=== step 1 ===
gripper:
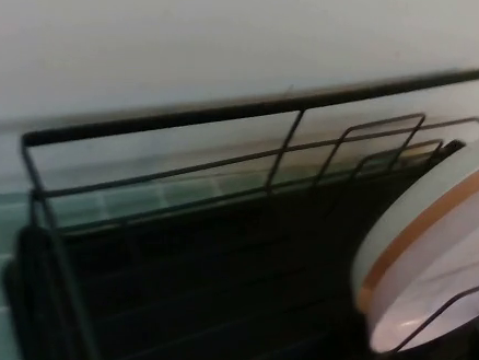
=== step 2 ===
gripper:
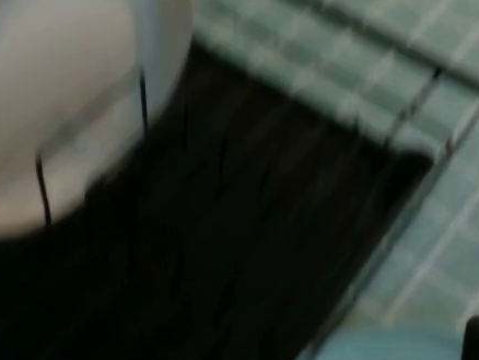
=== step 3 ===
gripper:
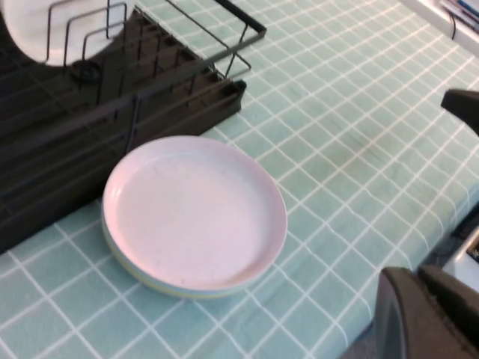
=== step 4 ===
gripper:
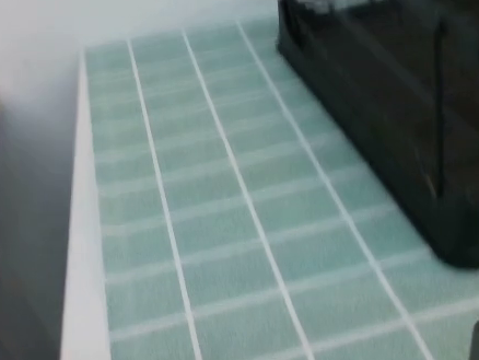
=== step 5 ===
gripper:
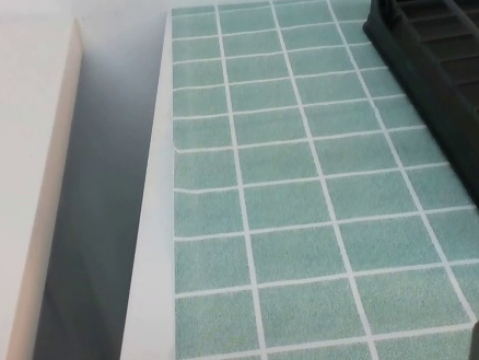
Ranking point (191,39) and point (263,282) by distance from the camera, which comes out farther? point (191,39)
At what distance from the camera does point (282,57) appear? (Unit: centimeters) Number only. 56.1
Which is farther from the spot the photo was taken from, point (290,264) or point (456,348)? point (290,264)
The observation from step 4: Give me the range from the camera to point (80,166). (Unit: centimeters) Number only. 48.8
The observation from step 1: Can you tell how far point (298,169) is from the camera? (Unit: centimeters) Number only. 64.4
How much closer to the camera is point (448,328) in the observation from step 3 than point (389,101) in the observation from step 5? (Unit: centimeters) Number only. 41.2
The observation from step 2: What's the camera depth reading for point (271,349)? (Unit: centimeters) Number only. 44.2
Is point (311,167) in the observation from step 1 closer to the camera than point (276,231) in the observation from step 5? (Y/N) N
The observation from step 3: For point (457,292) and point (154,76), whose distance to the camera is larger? point (154,76)
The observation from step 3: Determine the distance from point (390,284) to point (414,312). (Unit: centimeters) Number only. 1.7
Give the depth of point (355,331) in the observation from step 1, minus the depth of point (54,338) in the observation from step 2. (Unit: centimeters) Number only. 9.8
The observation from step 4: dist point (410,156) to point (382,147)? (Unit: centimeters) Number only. 3.1
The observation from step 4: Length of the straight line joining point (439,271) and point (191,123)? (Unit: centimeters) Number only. 23.7
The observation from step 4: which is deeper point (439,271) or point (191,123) point (191,123)
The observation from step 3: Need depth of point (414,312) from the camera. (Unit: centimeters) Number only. 9.0
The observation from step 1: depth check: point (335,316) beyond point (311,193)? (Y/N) N
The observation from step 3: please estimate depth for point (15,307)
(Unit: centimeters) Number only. 39.6
